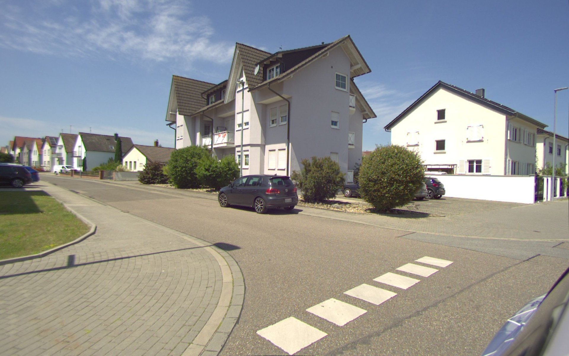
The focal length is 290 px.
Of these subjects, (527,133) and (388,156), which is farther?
(527,133)

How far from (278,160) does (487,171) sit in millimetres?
18386

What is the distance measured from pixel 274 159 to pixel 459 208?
11.3 meters

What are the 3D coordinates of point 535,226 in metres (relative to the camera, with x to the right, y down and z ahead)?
(8.33, 1.61, 9.60)

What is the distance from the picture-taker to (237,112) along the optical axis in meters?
22.7

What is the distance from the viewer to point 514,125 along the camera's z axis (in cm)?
2440

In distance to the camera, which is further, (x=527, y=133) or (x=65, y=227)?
(x=527, y=133)

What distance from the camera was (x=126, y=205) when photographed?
13019 mm

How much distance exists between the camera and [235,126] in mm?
22778

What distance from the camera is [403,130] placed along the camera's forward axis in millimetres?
31200

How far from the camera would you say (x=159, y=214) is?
34.7 ft

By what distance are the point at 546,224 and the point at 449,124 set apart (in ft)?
64.4

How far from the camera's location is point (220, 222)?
8.98m

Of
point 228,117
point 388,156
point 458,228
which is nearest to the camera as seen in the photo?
point 458,228

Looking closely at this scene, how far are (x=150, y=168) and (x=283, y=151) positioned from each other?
1676 centimetres

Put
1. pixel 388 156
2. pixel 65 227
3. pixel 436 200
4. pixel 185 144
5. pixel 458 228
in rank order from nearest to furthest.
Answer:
pixel 65 227
pixel 458 228
pixel 388 156
pixel 436 200
pixel 185 144

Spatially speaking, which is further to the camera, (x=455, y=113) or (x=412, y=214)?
(x=455, y=113)

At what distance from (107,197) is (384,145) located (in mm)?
14368

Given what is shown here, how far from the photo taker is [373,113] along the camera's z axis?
2586 cm

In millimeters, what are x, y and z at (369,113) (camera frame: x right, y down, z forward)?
(7858, -5186, 26073)

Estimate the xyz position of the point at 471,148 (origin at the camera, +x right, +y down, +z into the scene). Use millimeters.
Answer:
(16877, -2255, 26037)

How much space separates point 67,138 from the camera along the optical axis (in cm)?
6686

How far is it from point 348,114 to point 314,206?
10.9 meters
